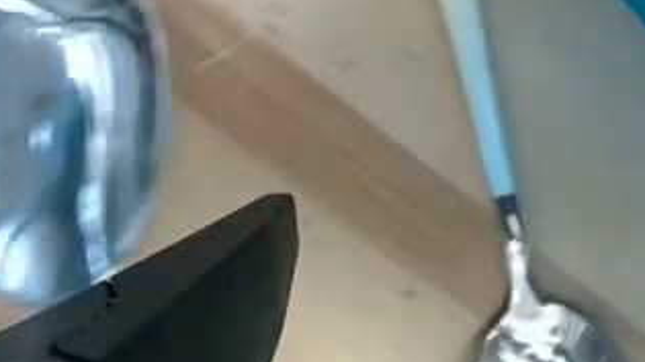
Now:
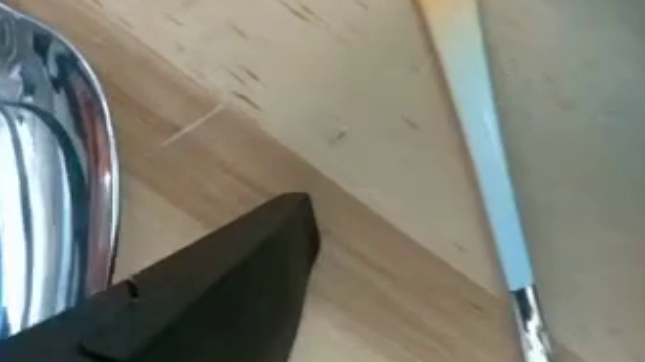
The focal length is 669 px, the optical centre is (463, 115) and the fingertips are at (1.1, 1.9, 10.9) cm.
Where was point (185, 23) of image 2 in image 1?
out of view
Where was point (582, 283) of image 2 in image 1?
[555, 198]
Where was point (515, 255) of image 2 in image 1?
[500, 170]
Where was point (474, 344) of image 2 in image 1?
[462, 246]
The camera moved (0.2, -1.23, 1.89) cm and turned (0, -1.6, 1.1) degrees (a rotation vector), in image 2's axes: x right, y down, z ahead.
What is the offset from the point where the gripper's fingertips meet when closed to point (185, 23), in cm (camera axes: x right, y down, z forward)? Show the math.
Match in image 1: out of view, so can't triangulate
Depth by eye ≈ 9.9 cm
Right of the camera = (x - centre x) * depth / focal length = (185 - 463) * 9.9 / 669 = -4.1 cm
Down from the camera = (y - centre y) * depth / focal length = (23 - 115) * 9.9 / 669 = -1.4 cm
Offset = (right, down, depth) - fingertips = (-4.1, -1.4, 9.9) - (1.1, 1.9, 10.9) = (-5.2, -3.3, -1.0) cm
Between the fingers? no
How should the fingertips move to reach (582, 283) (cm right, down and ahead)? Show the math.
Match in image 1: (555, 198)
Lens distortion: small
Corrected for the turn = (555, 198) rotated by (0, 1.6, -1.1) degrees = (576, 196)
Disparity in y = 196 - 283 = -87 px
Pixels from centre = 196 - 115 = 81 px
Depth = (focal length * move down - pixels from centre * move ahead) / disparity = (669 * (-1.23) - 81 * 1.89) / (-87) = (-822.87 - 153.09) / (-87) = -975.96 / (-87) = 11.2 cm
Right of the camera = (x - centre x) * depth / focal length = (582 - 463) * 11.2 / 669 = 2.0 cm
Down from the camera = (y - centre y) * depth / focal length = (283 - 115) * 11.2 / 669 = 2.8 cm
Offset = (right, down, depth) - fingertips = (2.0, 2.8, 11.2) - (1.1, 1.9, 10.9) = (0.9, 0.9, 0.3) cm
Between the fingers? maybe
